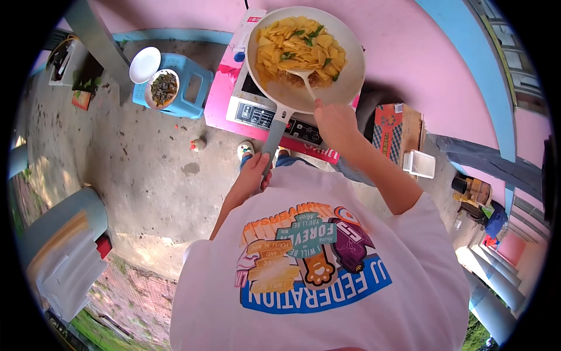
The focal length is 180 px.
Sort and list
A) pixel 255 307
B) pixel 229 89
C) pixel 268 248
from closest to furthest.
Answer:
pixel 255 307
pixel 268 248
pixel 229 89

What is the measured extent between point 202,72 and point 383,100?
113.7 centimetres

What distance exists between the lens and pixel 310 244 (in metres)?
0.225

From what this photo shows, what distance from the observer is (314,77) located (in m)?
0.483

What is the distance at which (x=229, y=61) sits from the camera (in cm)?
50.7

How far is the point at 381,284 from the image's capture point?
148 millimetres

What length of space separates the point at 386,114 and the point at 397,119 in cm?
8.3

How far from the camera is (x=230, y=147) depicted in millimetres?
1296

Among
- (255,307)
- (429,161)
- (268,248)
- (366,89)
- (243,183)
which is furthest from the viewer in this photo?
(366,89)

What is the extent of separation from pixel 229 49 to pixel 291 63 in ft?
0.877

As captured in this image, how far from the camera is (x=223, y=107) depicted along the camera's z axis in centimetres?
56.6

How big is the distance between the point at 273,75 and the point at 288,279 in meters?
0.487

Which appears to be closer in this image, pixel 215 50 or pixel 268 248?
pixel 268 248

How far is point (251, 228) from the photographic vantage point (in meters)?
0.274

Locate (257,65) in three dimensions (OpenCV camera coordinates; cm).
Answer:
(-6.8, -30.9, 41.0)

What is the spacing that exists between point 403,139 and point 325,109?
2.327 ft

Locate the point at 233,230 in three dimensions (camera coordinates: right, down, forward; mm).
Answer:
(-84, 86, 298)

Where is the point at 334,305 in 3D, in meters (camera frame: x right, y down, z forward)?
(0.056, 0.134, 0.154)

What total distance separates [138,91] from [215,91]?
1.788 feet

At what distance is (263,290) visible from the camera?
0.591 ft

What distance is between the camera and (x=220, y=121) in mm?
581

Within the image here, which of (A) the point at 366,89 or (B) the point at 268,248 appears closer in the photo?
(B) the point at 268,248

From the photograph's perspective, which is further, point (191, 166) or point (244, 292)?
point (191, 166)
